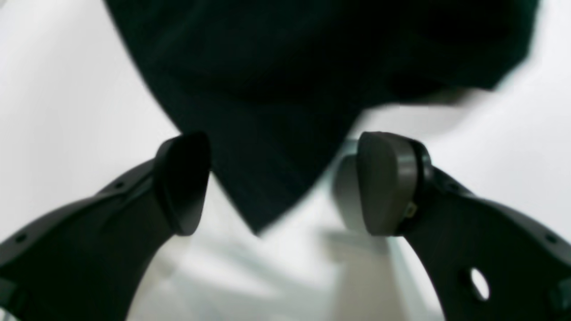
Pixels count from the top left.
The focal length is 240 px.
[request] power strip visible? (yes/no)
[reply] No.
[request] Does this frame include the t-shirt? (yes/no)
[reply] Yes.
[request] between the spot at <77, 162> and the spot at <100, 35> which is further from camera
[reply] The spot at <100, 35>.
